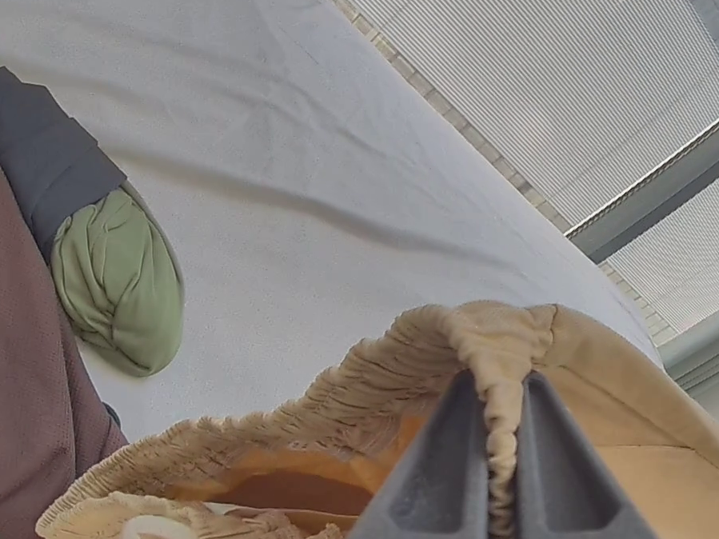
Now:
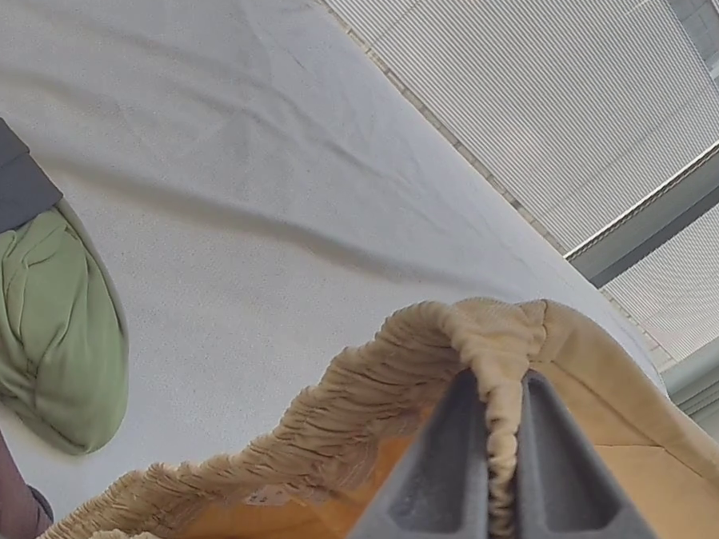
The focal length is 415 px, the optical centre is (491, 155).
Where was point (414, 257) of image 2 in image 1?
[419, 227]
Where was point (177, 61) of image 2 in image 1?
[207, 61]
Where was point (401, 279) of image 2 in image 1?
[406, 247]
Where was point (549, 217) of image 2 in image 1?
[556, 197]
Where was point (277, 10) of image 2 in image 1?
[292, 6]
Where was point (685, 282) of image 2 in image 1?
[688, 257]
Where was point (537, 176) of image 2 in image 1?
[543, 153]
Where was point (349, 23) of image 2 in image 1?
[360, 12]
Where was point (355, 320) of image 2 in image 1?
[365, 279]
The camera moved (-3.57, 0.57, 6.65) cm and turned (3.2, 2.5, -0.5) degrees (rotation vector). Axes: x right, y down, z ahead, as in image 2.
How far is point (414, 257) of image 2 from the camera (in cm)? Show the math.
Match in image 1: (419, 227)
Lens distortion: small
With the camera's turn undone = (419, 227) rotated by (-3.2, -2.5, 0.5) degrees = (399, 251)
Parallax in x = 399 − 414 = -15 px
Pixels from centre = 399 − 491 = -92 px
Depth = (focal length × move right − pixels from centre × move ahead) / parallax = (415 × (-3.57) − (-92) × 6.65) / (-15) = (-1481.55 − (-611.8)) / (-15) = -869.75 / (-15) = 58.0 cm
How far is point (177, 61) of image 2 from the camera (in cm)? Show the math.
Match in image 1: (207, 61)
Lens distortion: too large to triangulate
Estimated depth ≈ 39.9 cm
